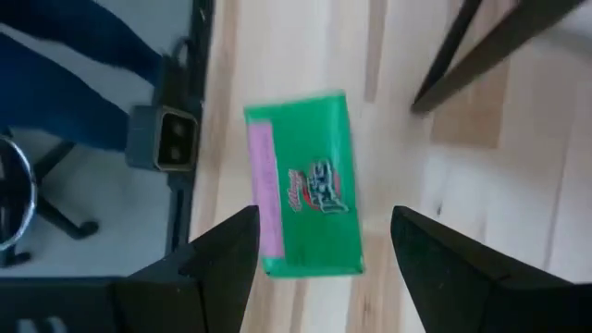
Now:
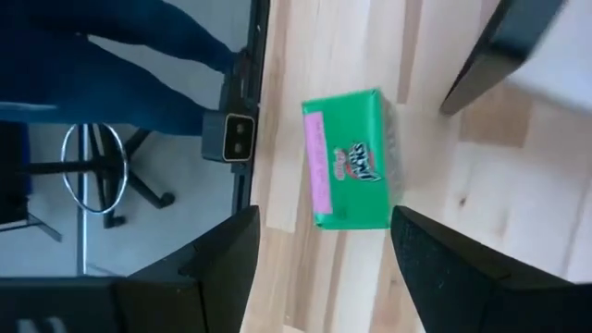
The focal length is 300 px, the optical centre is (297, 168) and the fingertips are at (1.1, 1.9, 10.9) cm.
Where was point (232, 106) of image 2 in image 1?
[169, 102]
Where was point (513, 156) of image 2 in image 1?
[487, 159]
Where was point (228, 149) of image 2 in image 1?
[162, 154]
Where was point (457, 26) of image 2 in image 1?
[426, 18]
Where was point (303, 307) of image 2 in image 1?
out of view
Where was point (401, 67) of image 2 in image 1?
[368, 63]
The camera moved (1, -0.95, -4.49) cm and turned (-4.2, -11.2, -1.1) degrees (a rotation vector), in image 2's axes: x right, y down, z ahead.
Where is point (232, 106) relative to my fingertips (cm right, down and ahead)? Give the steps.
Same point in image 1: (169, 102)
Lens distortion: small
Without the rotation = (169, 102) rotated by (4.2, 11.2, 1.1) degrees = (233, 81)
Parallax in y = 81 - 106 = -25 px
Pixels from centre = 81 - 168 = -87 px
Depth = (focal length * move down - pixels from centre * move ahead) / parallax = (300 * (-0.95) - (-87) * (-4.49)) / (-25) = (-285 - 390.63) / (-25) = -675.63 / (-25) = 27.0 cm
Right of the camera = (x - centre x) * depth / focal length = (232 - 297) * 27.0 / 300 = -5.8 cm
Down from the camera = (y - centre y) * depth / focal length = (106 - 168) * 27.0 / 300 = -5.6 cm
Offset = (right, down, depth) - fingertips = (-5.8, -5.6, 27.0) - (1.1, 1.9, 10.9) = (-6.9, -7.5, 16.1) cm
If I closed now, would that point be between the fingertips? no
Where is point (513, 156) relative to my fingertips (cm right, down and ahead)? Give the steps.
Same point in image 1: (487, 159)
Lens distortion: small
Without the rotation = (487, 159) rotated by (4.2, 11.2, 1.1) degrees = (584, 138)
Parallax in x = 584 - 513 = 71 px
Pixels from centre = 584 - 297 = 287 px
Depth = (focal length * move right - pixels from centre * move ahead) / parallax = (300 * 1 - 287 * (-4.49)) / 71 = (300 - (-1288.63)) / 71 = 1588.63 / 71 = 22.4 cm
Right of the camera: about 16.3 cm
Down from the camera: about -0.9 cm
Offset = (right, down, depth) - fingertips = (16.3, -0.9, 22.4) - (1.1, 1.9, 10.9) = (15.2, -2.8, 11.5) cm
If I closed now, would that point be between the fingertips? no
